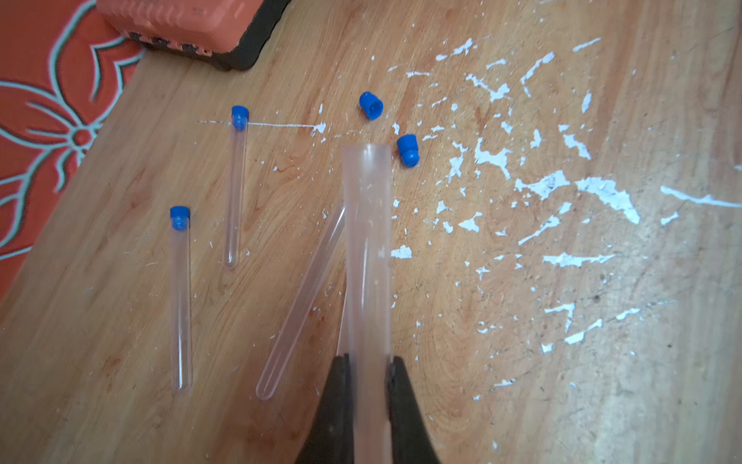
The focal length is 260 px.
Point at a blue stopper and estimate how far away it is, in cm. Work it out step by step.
Pixel: (408, 140)
Endpoints: (405, 135), (412, 166)
Apparent span = √((412 − 405)² + (166 − 135)²) = 32 px
Physical span ≈ 2.3 cm
Distance = focal length × physical span ÷ apparent span = 260 × 2.3 ÷ 32 = 18.7 cm
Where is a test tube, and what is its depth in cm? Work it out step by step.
Pixel: (240, 115)
Endpoints: (230, 268), (240, 106)
Apparent span = √((240 − 230)² + (268 − 106)²) = 162 px
Physical span ≈ 15.9 cm
Distance = focal length × physical span ÷ apparent span = 260 × 15.9 ÷ 162 = 25.5 cm
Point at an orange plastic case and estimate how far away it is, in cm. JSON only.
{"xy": [217, 31], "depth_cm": 26.2}
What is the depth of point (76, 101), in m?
0.370
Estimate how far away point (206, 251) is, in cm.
25.3
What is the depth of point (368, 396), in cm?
9.6
